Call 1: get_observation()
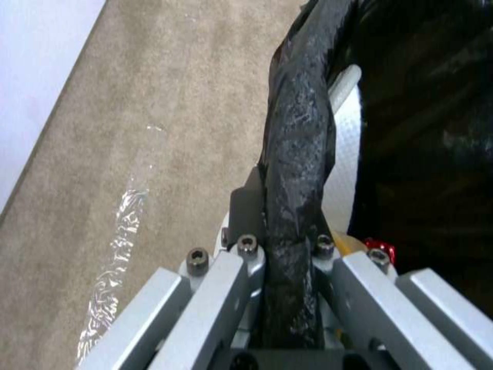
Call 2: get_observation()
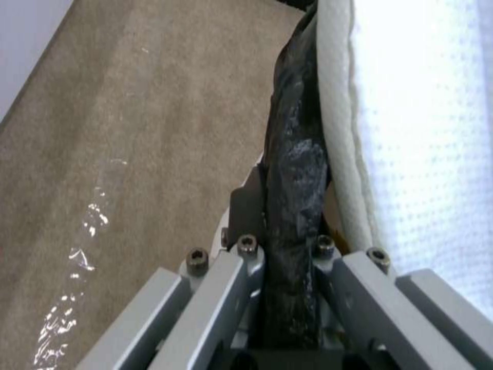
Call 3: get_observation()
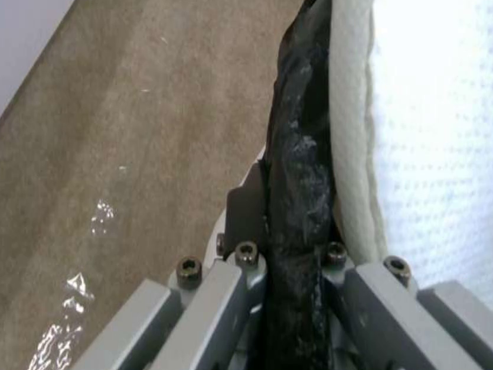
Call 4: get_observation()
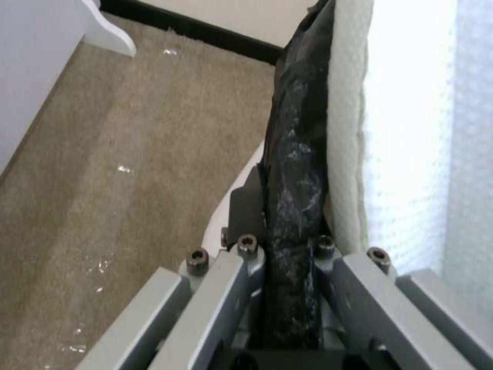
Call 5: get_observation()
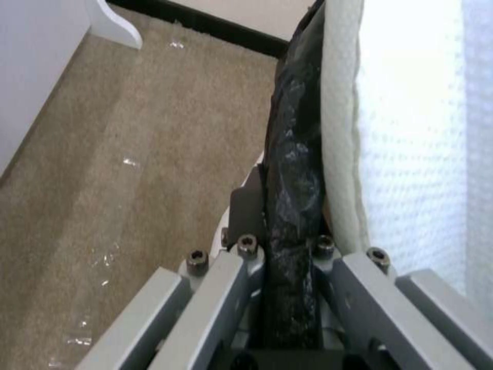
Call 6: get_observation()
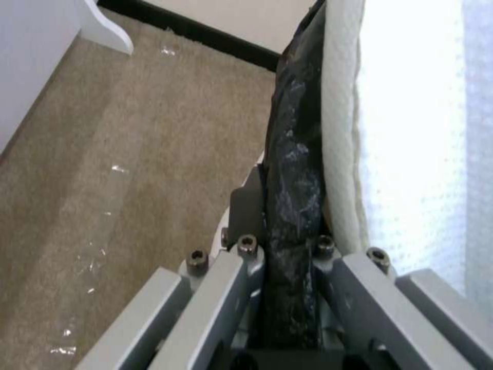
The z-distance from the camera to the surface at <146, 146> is 60.2 cm.
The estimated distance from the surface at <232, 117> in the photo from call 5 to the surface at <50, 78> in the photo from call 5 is 42.7 cm.
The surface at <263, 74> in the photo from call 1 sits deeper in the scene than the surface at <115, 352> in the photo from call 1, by 67.1 cm.
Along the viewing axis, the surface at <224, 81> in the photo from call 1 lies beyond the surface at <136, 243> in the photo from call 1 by 19.5 cm.
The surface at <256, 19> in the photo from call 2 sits 89.0 cm from the camera.
